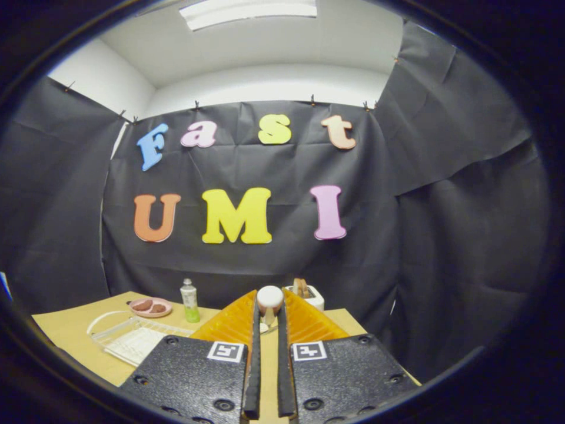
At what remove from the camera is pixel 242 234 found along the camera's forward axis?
897mm

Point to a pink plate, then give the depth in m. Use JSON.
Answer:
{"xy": [150, 306], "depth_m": 0.595}

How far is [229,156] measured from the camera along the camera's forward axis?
38.28 inches

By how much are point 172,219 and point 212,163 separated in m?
0.41

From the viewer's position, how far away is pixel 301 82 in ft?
3.98

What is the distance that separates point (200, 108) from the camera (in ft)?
3.45

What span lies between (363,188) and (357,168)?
12.9cm

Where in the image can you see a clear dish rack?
(133, 341)

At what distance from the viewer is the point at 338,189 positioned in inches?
37.58

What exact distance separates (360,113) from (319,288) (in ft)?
4.22

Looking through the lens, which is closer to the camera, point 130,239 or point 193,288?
point 193,288

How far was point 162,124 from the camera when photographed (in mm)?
1012

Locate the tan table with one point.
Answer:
[66, 327]

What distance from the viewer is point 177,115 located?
103.9 cm

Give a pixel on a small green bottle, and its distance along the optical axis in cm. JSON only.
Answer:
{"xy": [190, 300], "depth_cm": 58.4}

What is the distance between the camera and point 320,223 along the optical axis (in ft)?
3.01

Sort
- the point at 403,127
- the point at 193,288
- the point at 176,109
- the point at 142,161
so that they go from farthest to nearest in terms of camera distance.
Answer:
the point at 176,109, the point at 142,161, the point at 403,127, the point at 193,288

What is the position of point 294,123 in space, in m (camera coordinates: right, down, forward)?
(0.081, -0.617, 1.042)

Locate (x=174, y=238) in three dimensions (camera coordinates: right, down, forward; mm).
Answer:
(-558, 154, 861)

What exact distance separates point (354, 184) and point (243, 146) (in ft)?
2.13

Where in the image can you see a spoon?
[270, 298]

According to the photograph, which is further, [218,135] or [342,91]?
[342,91]
